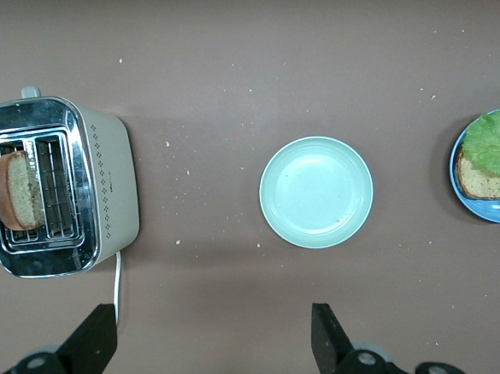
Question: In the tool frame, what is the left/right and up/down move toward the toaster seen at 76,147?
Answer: left: 20.3 centimeters, then up: 8.9 centimeters

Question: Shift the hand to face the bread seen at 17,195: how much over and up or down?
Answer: left: 26.9 centimeters, then up: 2.8 centimeters

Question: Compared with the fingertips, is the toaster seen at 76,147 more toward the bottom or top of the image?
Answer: top

